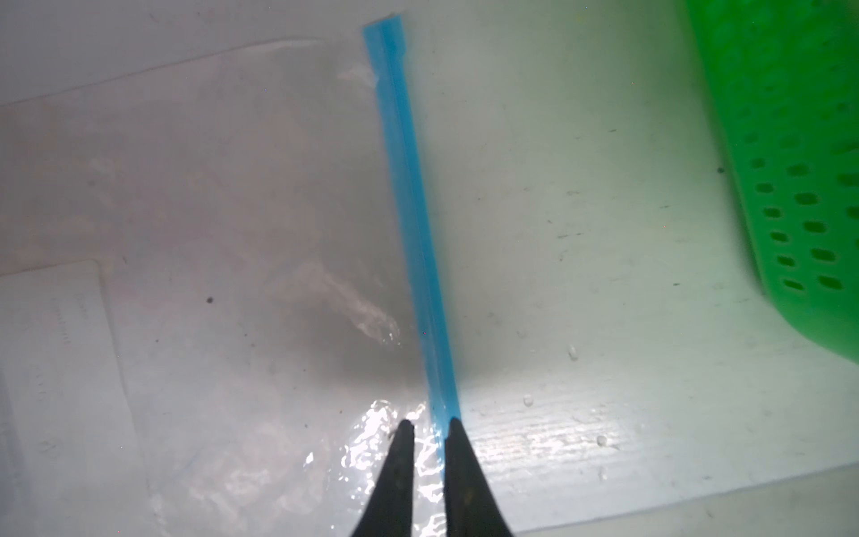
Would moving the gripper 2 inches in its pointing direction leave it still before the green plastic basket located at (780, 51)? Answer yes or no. no
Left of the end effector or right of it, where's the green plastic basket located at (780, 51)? right
